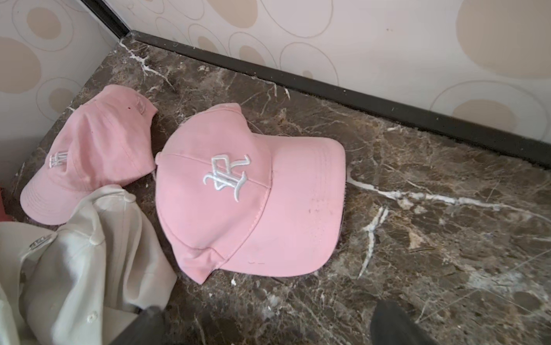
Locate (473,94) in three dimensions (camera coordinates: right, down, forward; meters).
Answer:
(0.206, -0.076, 0.274)

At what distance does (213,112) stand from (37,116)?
1.889 feet

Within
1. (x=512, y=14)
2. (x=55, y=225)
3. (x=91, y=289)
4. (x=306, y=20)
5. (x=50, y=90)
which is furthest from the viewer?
(x=50, y=90)

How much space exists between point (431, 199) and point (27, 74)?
0.796 metres

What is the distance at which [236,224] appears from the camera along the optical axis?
0.274 m

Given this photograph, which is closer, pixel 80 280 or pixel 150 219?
pixel 80 280

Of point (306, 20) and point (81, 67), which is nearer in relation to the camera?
point (306, 20)

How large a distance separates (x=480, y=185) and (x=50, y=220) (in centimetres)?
59.3

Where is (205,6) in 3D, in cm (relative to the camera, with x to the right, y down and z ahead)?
(-11.1, -24.5, 40.7)

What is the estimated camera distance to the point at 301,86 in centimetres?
38.9

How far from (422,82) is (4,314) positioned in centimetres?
46.7

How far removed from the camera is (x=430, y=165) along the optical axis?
275 mm

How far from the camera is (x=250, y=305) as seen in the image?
286mm

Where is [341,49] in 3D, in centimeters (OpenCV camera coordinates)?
(8.3, -14.3, 32.6)

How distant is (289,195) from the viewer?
0.271 meters

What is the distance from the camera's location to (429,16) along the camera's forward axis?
0.778ft

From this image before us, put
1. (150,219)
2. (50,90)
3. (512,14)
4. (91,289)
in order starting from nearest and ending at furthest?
(512,14) → (91,289) → (150,219) → (50,90)

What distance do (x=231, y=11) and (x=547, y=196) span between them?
41.7 cm

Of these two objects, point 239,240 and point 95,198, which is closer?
point 239,240

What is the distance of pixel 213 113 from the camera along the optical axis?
11.80 inches

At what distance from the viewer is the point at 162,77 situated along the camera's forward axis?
0.495 meters

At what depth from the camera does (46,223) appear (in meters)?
0.422

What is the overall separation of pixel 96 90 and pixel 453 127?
66.3 cm
